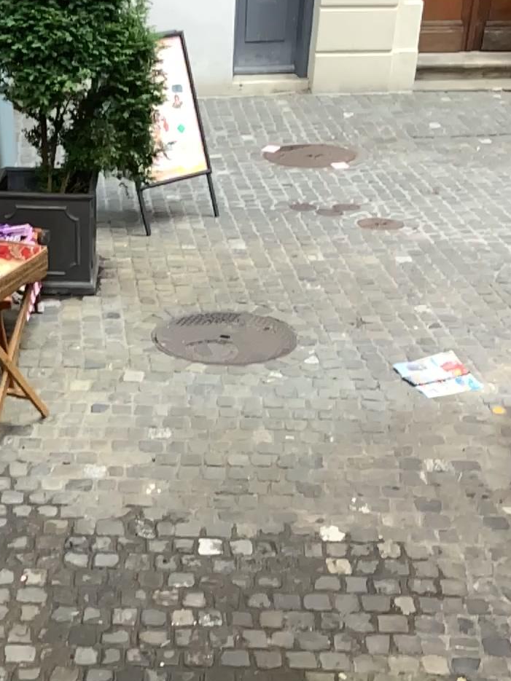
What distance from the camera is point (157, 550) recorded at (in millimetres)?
4116

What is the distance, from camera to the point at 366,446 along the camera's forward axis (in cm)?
481

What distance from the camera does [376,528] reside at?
430 centimetres

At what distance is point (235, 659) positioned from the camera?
3573mm

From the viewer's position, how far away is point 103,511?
430 cm

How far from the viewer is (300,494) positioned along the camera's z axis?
447 centimetres
